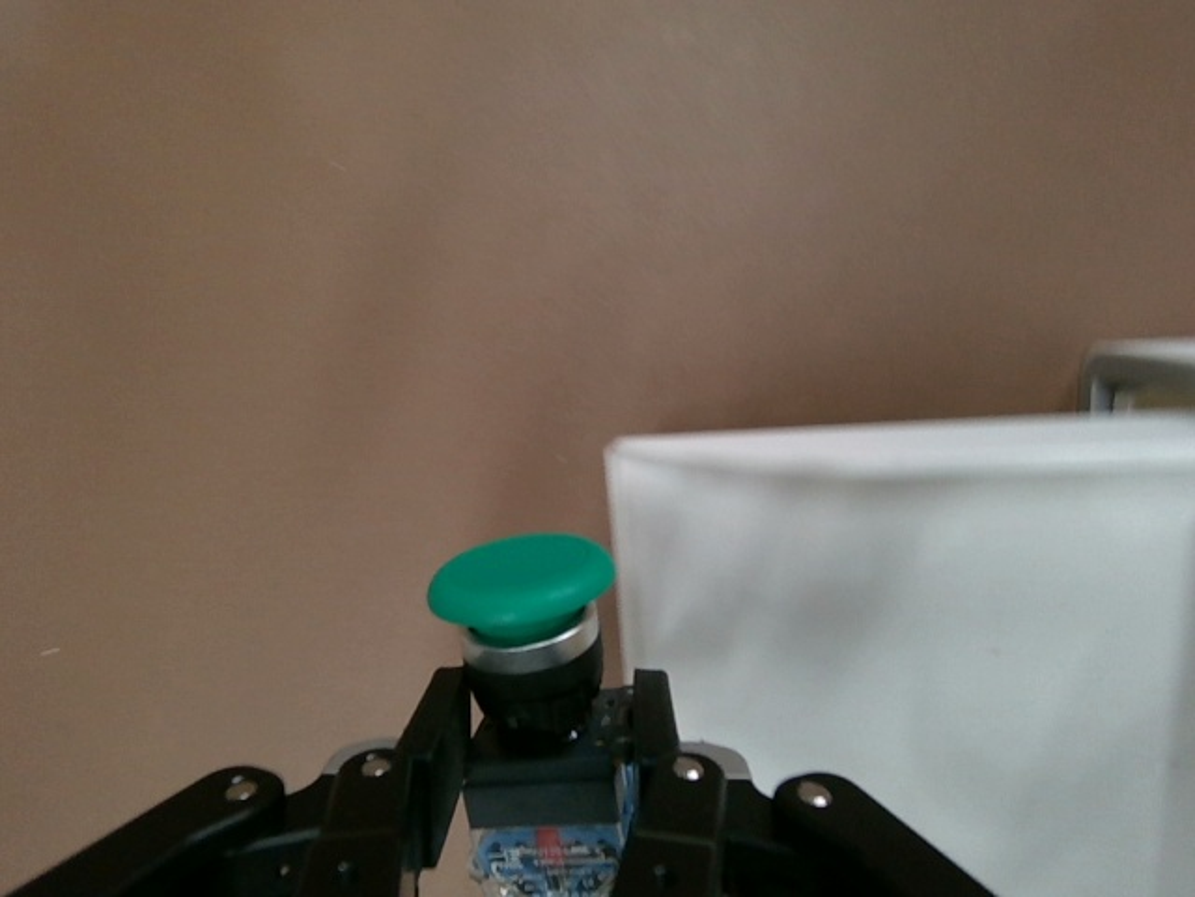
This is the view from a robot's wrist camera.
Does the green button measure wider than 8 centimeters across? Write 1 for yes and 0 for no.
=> 0
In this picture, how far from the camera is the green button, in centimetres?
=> The green button sits about 13.8 centimeters away.
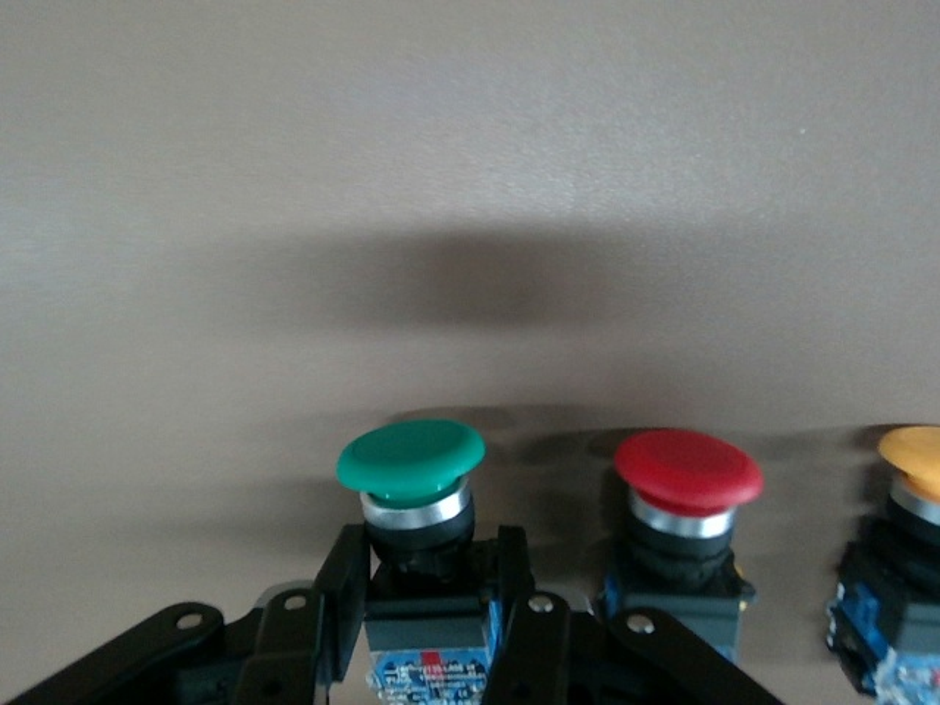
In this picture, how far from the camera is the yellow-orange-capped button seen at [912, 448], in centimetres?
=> The yellow-orange-capped button seen at [912, 448] sits about 15.7 centimeters away.
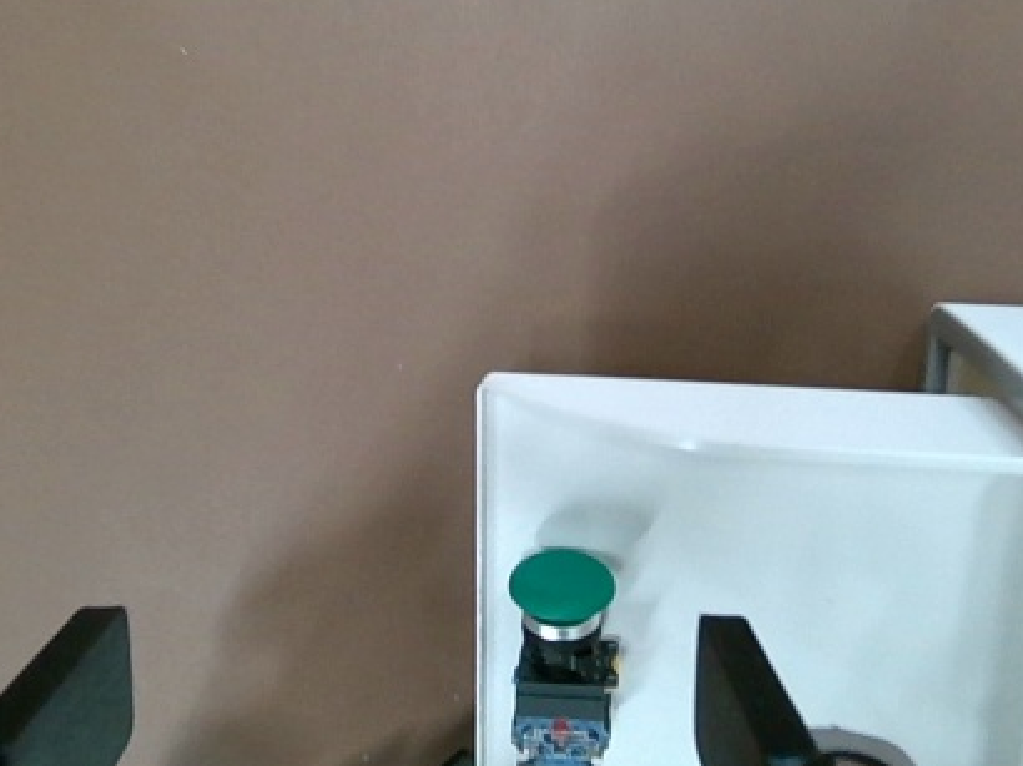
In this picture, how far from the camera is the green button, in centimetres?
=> The green button sits about 34.9 centimeters away.
